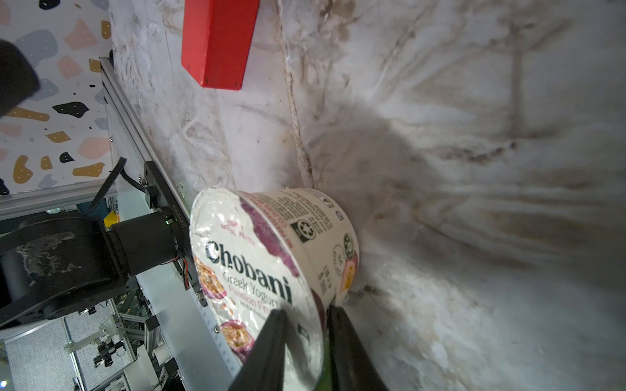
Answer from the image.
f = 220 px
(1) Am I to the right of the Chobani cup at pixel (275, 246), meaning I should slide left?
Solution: yes
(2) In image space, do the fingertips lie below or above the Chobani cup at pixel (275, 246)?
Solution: below
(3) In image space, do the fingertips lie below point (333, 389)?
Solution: no
